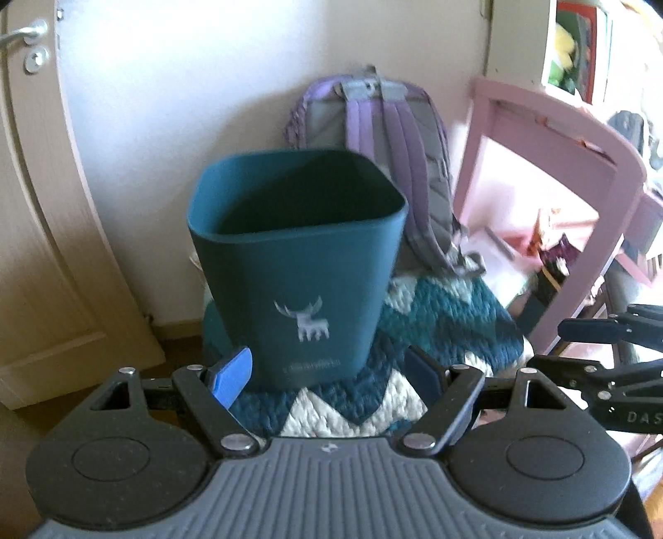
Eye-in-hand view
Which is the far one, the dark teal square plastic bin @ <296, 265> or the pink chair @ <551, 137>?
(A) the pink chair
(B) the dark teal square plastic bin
A
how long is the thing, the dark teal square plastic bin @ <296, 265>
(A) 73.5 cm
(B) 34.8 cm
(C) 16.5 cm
B
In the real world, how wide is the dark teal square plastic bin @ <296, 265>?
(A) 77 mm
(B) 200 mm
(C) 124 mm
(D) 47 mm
B
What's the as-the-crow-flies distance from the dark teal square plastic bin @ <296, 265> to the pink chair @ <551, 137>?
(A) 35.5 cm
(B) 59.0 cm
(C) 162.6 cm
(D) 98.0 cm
B
